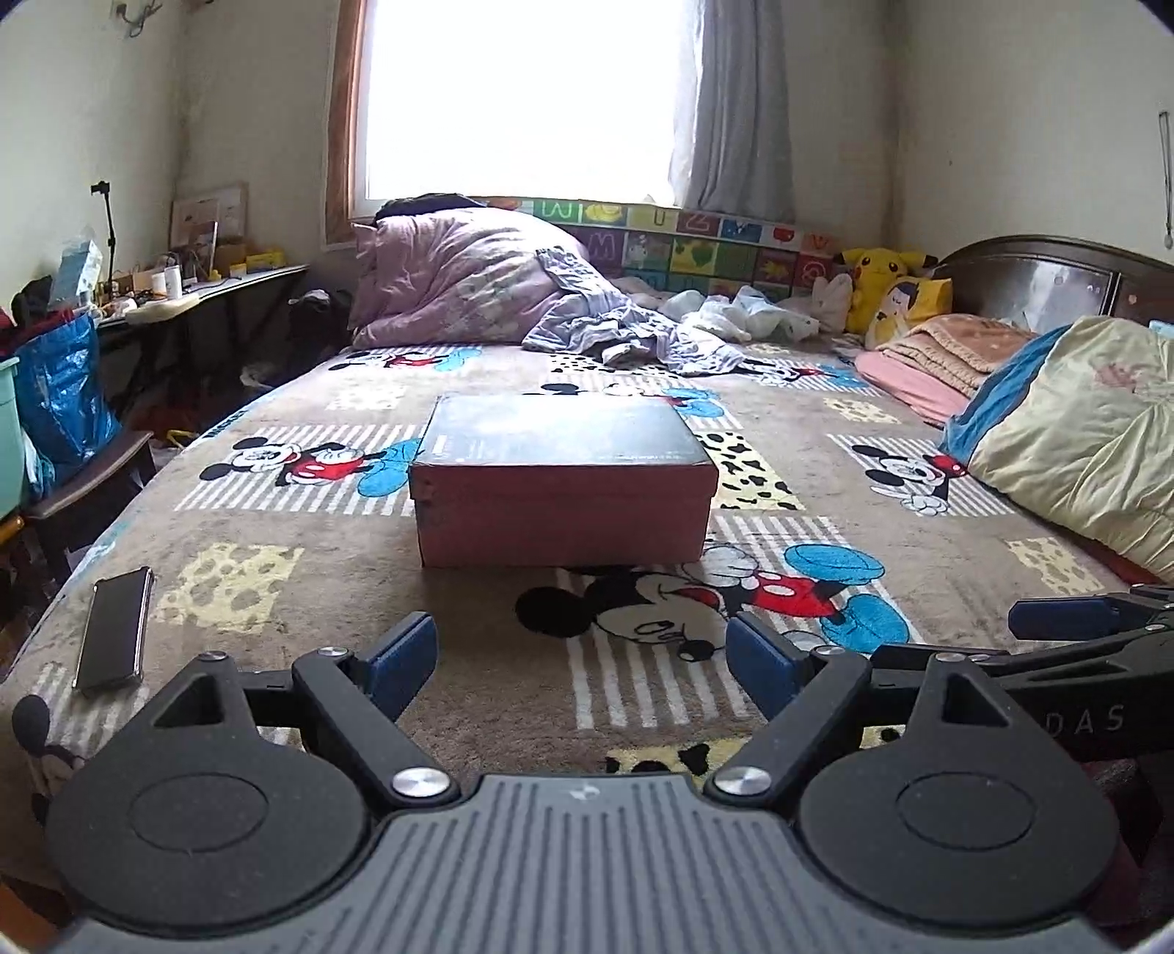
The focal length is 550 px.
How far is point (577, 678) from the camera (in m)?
0.402
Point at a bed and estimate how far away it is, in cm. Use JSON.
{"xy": [308, 529], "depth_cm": 55.3}
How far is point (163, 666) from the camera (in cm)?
34.4
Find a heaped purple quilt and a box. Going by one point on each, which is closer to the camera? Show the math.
Heaped purple quilt: at (456, 279), depth ≈ 139.1 cm
Box: at (560, 483), depth ≈ 49.1 cm
Compare the depths: 49.1 < 139.1
Answer: box
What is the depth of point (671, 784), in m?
0.060
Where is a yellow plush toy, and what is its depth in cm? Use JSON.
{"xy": [877, 282], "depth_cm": 172.9}
